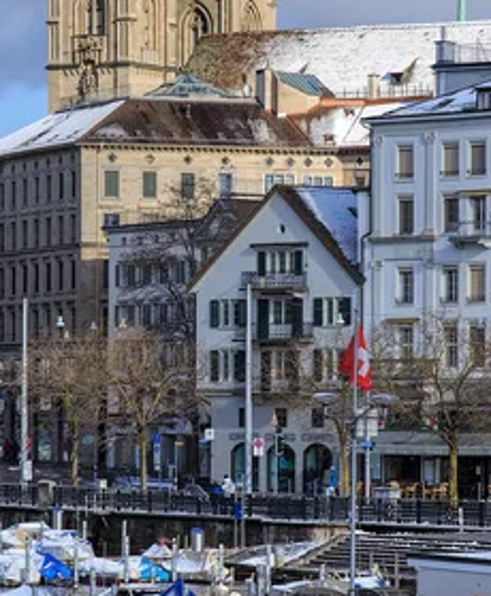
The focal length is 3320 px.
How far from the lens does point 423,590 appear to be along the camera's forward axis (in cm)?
7908

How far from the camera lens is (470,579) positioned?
77.7 meters

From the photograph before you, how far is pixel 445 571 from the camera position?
7861cm

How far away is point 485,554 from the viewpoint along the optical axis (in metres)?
78.9
